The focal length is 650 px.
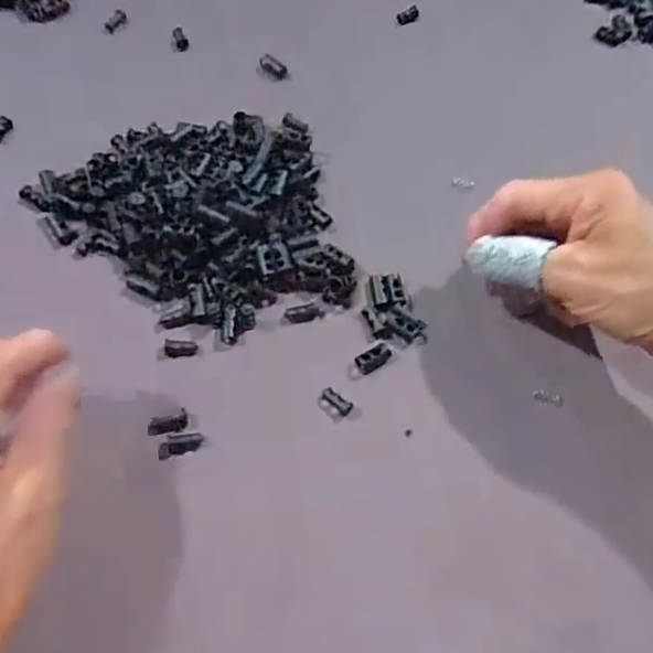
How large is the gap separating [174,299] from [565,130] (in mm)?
324

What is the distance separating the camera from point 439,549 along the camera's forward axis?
0.297 m

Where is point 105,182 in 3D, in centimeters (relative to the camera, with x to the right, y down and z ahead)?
(-12.7, -8.2, 37.4)

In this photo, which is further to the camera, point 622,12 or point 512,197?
point 622,12

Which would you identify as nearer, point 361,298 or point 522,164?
point 361,298

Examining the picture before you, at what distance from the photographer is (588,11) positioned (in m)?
0.493

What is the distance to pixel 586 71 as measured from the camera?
1.588ft

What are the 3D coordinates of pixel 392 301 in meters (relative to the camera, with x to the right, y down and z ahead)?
(0.036, -0.014, 0.356)

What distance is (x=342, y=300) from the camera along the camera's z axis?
0.359m

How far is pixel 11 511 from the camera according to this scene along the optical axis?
0.771 ft

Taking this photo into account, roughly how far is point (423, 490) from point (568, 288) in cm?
11.5

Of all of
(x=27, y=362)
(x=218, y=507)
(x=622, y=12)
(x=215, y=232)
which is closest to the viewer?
(x=27, y=362)

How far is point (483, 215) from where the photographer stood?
32.6 centimetres

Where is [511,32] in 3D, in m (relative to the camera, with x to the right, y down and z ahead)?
(0.143, -0.227, 0.505)

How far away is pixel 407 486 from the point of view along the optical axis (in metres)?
0.312

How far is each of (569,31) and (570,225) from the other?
0.267 m

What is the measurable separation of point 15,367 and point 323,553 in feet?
0.507

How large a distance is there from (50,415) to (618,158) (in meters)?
0.419

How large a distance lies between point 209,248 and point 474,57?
288 mm

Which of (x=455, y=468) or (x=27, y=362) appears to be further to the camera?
(x=455, y=468)

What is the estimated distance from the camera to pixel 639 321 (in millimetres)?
276

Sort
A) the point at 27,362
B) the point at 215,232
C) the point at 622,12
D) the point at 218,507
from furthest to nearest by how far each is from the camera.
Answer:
the point at 622,12
the point at 215,232
the point at 218,507
the point at 27,362

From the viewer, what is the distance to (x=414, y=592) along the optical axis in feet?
0.955
